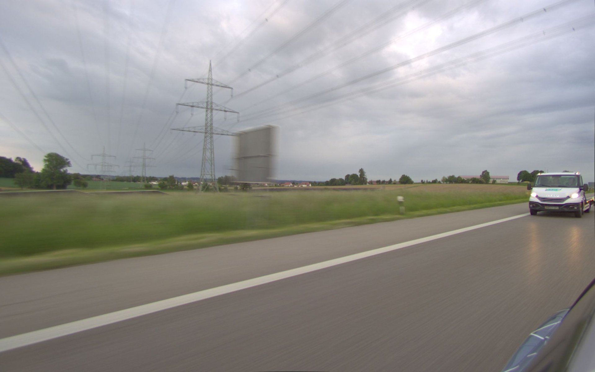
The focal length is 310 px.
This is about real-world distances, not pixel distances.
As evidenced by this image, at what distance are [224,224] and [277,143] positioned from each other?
10.6ft

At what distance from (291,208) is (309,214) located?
756mm

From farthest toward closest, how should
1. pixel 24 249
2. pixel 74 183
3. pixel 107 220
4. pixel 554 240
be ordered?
1. pixel 74 183
2. pixel 107 220
3. pixel 554 240
4. pixel 24 249

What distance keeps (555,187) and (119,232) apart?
1908 centimetres

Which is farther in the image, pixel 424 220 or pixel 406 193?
pixel 406 193

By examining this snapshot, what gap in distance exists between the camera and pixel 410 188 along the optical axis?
29126 mm

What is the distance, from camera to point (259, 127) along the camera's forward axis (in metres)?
11.7

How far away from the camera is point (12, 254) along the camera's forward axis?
6.71 m

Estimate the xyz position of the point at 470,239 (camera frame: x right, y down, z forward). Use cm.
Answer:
(486, 151, 846)

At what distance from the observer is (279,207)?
13507 mm

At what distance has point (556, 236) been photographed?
8942 millimetres

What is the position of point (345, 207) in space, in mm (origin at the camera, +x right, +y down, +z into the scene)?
(2473, 1151, 14487)

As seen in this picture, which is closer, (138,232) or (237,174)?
(138,232)

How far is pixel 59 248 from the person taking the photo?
7.28 metres

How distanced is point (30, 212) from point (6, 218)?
3.14 ft

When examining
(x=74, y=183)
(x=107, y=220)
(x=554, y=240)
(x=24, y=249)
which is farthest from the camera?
(x=74, y=183)

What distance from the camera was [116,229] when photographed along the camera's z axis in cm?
830

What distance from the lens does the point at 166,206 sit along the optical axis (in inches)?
426

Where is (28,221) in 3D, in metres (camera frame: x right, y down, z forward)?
(-6.21, 0.87, 7.20)

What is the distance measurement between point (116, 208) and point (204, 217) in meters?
3.14

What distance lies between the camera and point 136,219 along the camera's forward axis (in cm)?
867

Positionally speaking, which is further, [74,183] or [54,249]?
[74,183]

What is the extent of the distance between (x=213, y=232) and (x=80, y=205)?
3871mm
